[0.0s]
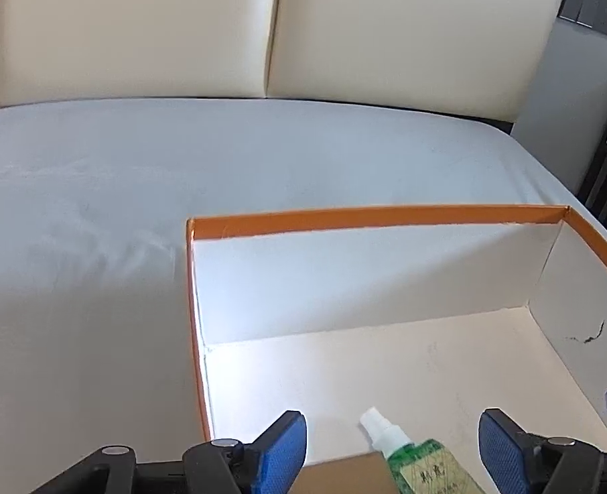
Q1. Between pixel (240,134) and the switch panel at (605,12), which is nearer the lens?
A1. pixel (240,134)

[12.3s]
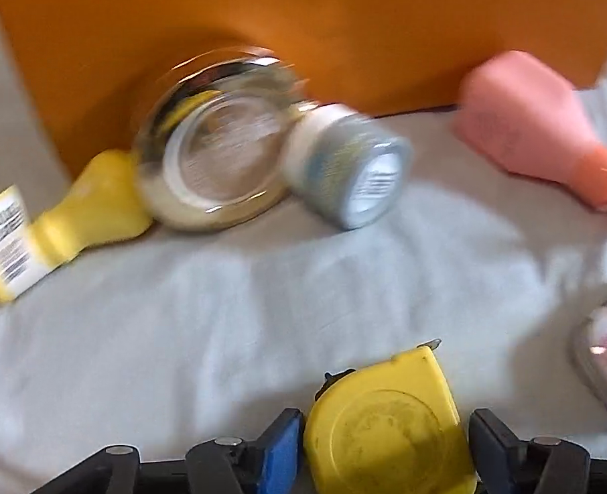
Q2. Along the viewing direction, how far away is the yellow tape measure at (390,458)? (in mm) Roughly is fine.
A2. 123mm

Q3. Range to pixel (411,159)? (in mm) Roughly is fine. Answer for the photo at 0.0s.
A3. 656mm

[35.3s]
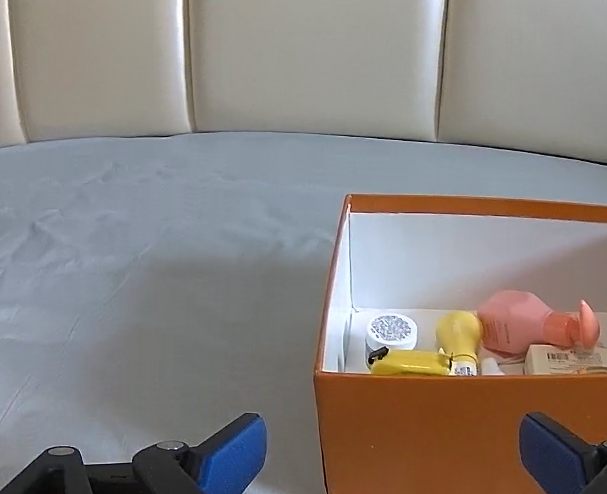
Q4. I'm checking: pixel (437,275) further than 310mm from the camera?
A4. yes

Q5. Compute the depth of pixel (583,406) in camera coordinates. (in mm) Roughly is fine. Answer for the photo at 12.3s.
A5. 151mm

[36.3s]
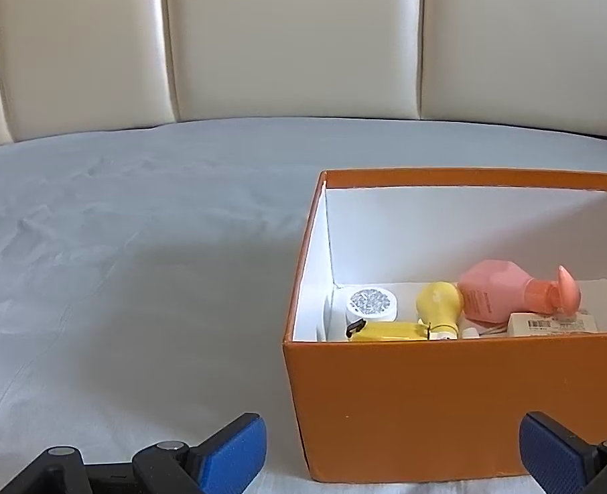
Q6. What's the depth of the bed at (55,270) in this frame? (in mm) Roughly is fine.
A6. 546mm

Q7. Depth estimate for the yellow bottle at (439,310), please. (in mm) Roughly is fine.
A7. 374mm

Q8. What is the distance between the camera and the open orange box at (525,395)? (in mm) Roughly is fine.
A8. 230mm

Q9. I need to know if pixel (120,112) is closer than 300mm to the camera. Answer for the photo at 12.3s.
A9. yes

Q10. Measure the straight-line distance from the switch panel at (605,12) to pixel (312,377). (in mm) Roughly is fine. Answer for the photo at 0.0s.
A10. 940mm

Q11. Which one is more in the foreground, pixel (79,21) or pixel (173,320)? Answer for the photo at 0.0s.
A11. pixel (173,320)

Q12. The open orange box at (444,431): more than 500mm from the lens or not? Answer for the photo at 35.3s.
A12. no

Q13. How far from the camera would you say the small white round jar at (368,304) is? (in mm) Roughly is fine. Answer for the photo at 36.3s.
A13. 382mm

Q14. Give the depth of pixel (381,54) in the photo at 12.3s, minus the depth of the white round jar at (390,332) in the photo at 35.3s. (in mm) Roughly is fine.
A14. -166mm

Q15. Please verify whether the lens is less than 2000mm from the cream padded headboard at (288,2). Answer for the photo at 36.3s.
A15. yes

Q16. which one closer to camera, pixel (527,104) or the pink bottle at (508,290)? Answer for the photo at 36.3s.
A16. the pink bottle at (508,290)

